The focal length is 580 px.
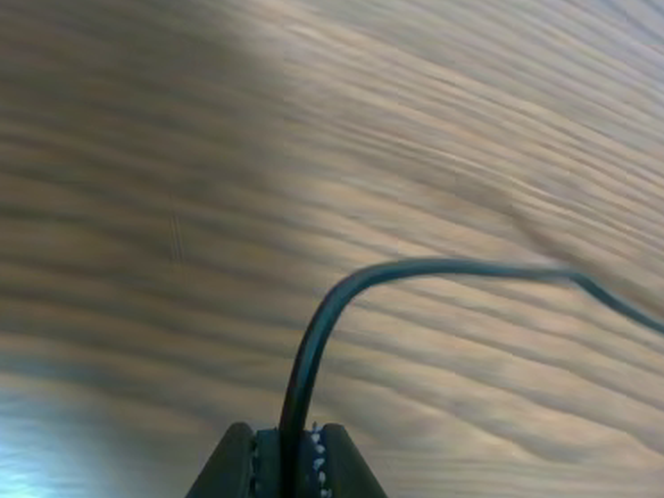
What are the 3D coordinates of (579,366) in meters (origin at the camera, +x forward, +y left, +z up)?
(0.248, -0.102, -0.049)

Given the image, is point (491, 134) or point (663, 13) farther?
point (663, 13)

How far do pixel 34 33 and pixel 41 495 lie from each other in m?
0.129

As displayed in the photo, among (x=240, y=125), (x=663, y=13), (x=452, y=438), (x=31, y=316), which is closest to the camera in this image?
(x=31, y=316)

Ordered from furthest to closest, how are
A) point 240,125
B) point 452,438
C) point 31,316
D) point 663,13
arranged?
point 663,13 > point 452,438 > point 240,125 > point 31,316

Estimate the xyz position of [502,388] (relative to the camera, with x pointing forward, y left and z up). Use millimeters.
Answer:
(229, -65, -54)

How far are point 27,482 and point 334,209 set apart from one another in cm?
12.3

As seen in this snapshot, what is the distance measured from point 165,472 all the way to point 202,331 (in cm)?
4.3

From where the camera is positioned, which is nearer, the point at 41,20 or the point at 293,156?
the point at 41,20

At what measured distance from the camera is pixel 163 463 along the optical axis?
16.9 centimetres

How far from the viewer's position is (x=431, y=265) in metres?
0.216

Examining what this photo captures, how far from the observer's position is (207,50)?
7.11 inches

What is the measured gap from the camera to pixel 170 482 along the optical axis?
169 mm

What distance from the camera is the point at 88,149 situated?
0.163 meters

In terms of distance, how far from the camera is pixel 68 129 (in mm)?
160

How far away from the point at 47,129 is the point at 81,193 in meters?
0.020

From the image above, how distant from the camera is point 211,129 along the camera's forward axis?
7.08 inches

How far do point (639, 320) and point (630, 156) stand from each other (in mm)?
73

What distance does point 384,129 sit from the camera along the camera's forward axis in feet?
0.686

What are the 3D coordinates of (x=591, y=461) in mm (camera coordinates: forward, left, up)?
(249, -108, -89)

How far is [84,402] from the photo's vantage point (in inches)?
6.28

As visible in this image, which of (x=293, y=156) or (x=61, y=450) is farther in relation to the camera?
(x=293, y=156)

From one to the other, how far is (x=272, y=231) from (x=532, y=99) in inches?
5.00
